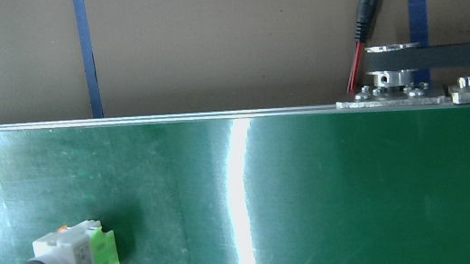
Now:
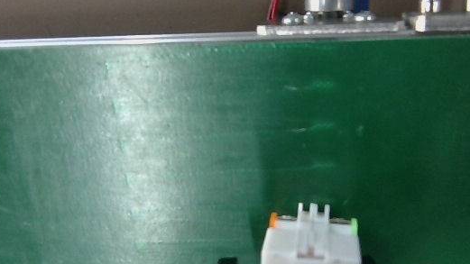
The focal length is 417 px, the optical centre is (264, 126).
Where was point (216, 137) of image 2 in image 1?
[308, 180]
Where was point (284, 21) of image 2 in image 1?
[356, 97]
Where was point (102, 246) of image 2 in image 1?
[227, 259]
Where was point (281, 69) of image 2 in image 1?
[353, 132]
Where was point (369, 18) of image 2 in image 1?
[419, 94]
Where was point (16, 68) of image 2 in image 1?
[175, 133]
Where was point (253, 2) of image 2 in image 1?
[337, 76]
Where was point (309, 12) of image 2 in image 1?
[377, 87]
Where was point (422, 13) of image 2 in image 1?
[459, 90]
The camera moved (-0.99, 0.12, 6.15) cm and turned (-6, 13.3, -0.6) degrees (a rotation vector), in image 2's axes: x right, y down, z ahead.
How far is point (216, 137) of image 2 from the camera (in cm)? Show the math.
In image 1: (308, 180)
Lens distortion: small
Without the rotation = (308, 180) rotated by (6, -13.3, 0.6) degrees = (210, 136)
Shift in x = 210 − 216 = -6 px, too small to triangulate
Depth by eye ≈ 15.5 cm
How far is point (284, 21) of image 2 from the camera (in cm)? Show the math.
In image 1: (356, 97)
Lens distortion: small
Without the rotation = (356, 97) rotated by (6, -13.3, 0.6) degrees = (259, 54)
Shift in y = 54 − 21 = 33 px
Pixels from centre = 54 − 126 = -72 px
Depth = (focal length × move down − pixels from centre × move ahead) ÷ shift = (417 × 0.12 − (-72) × 6.15) ÷ 33 = (50.04 − (-442.8)) ÷ 33 = 492.84 ÷ 33 = 14.9 cm
